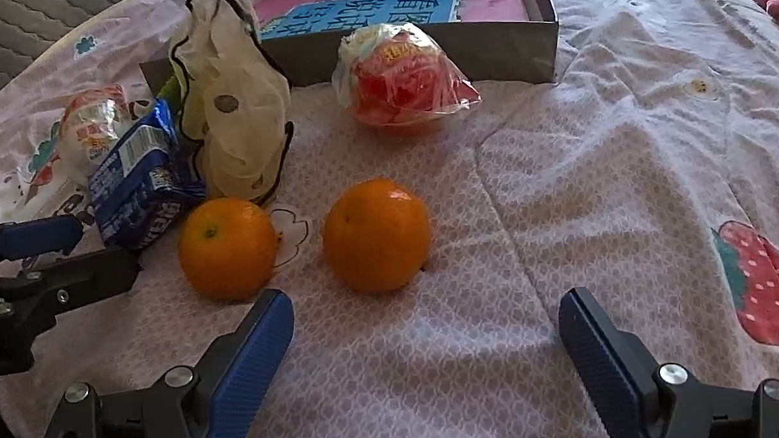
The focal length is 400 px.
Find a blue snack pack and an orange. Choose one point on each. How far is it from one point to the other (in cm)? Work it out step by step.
Blue snack pack: pixel (143, 187), depth ≈ 14.3 cm
Orange: pixel (376, 237), depth ≈ 12.4 cm
Difference in the image plane ≈ 11.1 cm
Depth difference = 14.3 − 12.4 = 1.9 cm
Straight-line distance = √(difference in the image plane² + depth difference²) = √(11.1² + 1.9²) = 11.3 cm
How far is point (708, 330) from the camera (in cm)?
10.3
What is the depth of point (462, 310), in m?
0.12
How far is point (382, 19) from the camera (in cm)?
30.2
